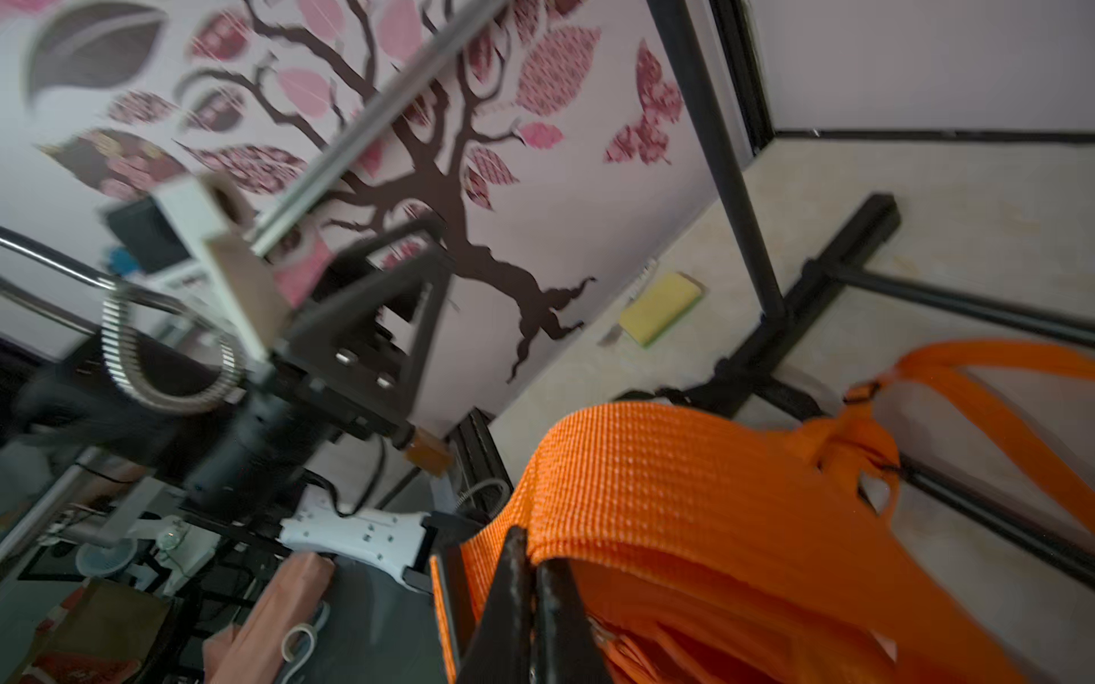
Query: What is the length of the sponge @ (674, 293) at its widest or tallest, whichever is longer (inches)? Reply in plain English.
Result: The length of the sponge @ (674, 293) is about 4.6 inches.
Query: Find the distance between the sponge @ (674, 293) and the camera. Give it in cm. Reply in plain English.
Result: From where the picture was taken, the sponge @ (674, 293) is about 57.4 centimetres away.
